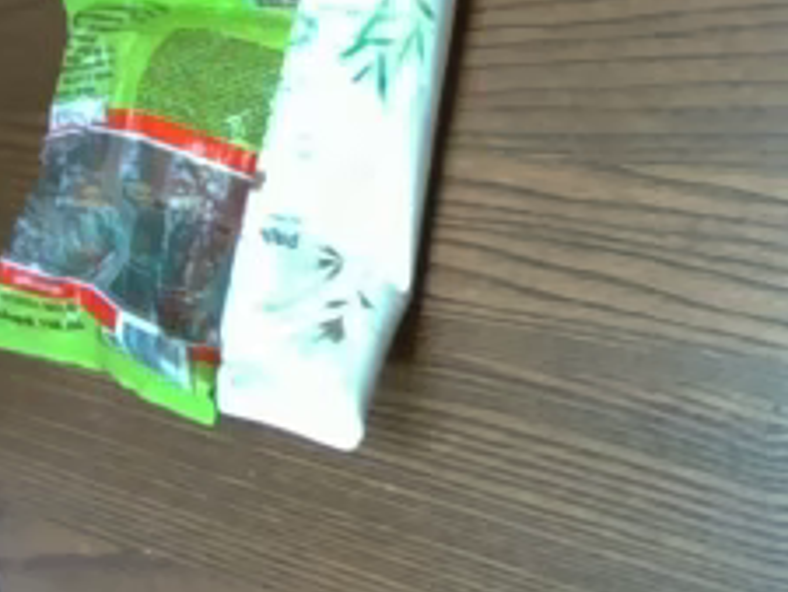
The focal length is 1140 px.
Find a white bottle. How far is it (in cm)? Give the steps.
Position in the image: (337, 208)
Opposite edges: (274, 111), (427, 149)
Apparent size = √((427 − 274)² + (149 − 111)²) = 158 px
Real size ≈ 5.2 cm
Depth = focal length × real size ÷ apparent size = 1140 × 5.2 ÷ 158 = 37.5 cm
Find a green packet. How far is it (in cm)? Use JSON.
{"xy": [103, 299], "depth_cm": 42.0}
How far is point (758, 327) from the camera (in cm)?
34.2
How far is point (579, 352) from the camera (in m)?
0.366
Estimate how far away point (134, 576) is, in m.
0.427
